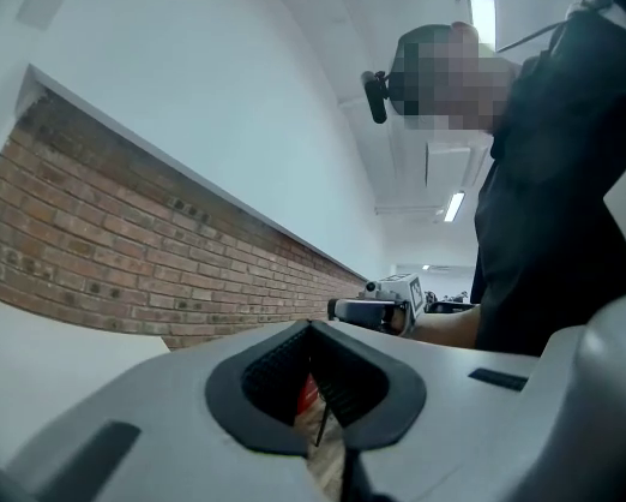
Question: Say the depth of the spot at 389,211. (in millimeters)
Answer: 3708

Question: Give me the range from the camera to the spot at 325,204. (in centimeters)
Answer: 154.3

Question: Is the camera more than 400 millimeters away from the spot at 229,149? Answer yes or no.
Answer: yes

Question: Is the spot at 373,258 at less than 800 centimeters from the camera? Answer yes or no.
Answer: yes

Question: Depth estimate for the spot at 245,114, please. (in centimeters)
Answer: 70.5

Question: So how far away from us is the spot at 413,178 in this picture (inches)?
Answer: 115.4

